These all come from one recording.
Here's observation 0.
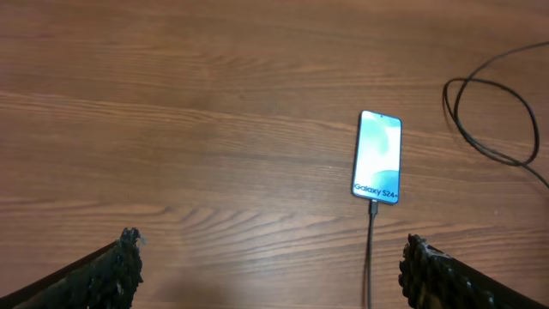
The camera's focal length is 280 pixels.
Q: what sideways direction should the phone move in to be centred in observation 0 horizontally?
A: Left.
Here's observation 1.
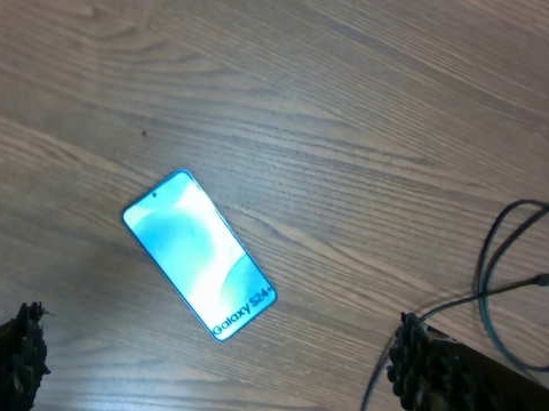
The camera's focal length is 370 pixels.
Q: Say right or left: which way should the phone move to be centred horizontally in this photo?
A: Right.
